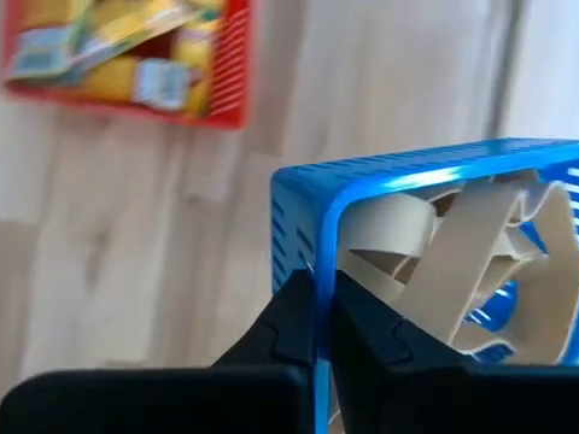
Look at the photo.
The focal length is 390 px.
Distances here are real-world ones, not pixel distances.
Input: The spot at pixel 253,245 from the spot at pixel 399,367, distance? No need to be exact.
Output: 12 inches
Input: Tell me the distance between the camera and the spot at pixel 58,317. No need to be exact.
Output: 11 inches
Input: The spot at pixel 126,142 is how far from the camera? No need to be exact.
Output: 12 inches
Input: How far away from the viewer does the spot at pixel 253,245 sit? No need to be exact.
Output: 14 inches
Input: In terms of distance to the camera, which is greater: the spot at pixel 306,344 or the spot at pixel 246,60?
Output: The spot at pixel 246,60
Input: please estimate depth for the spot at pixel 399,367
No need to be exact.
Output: 2 inches
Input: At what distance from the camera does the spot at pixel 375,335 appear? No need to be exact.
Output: 3 inches
